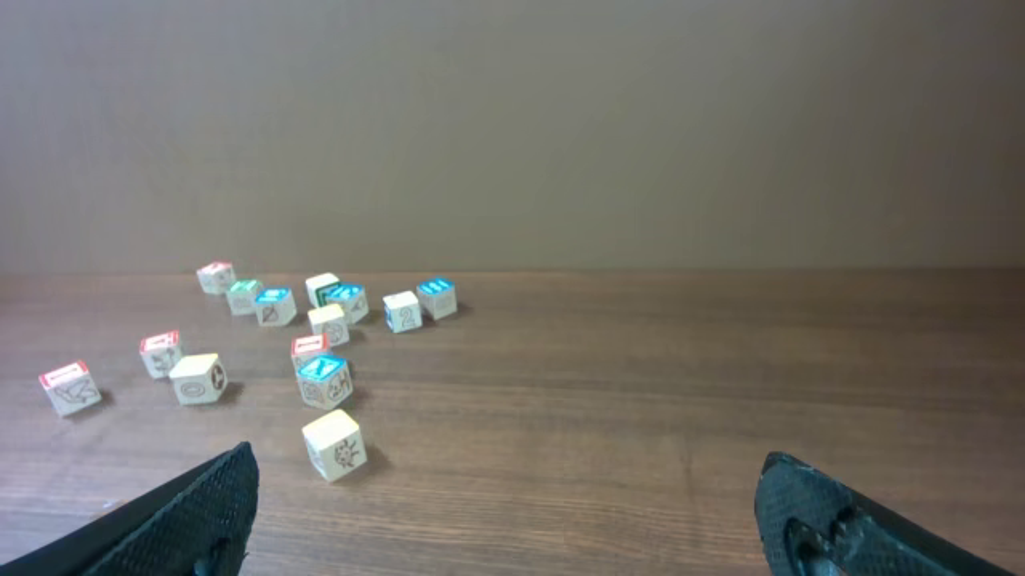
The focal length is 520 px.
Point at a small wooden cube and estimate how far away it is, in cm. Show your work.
Location: (197, 373)
Endpoints: (196, 356), (201, 404)
Size in pixels = √((201 − 196)² + (404 − 356)²) = 48 px
True size ≈ 4.0 cm
Depth = focal length × true size / size in pixels = 520 × 4.0 / 48 = 43.3 cm
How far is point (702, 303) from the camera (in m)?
0.542
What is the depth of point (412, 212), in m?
0.636
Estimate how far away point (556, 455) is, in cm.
35.4
